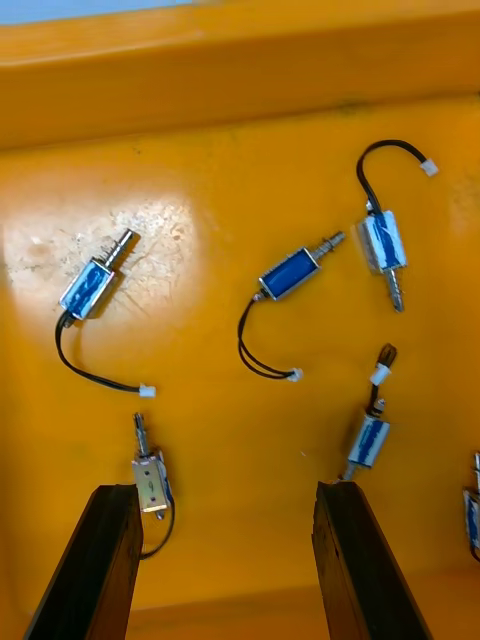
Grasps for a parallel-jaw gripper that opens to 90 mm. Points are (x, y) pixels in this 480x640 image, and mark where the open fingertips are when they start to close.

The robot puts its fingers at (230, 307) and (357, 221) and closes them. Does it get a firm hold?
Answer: No

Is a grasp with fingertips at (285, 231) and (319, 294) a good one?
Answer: Yes

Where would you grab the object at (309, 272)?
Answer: [[275, 238], [315, 295]]

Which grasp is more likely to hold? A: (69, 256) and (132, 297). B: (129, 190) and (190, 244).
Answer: A

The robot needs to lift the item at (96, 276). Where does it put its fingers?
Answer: [[64, 269], [121, 311]]

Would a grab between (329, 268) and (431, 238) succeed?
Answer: Yes

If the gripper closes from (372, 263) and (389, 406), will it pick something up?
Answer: No

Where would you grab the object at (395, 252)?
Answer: [[351, 275], [416, 253]]

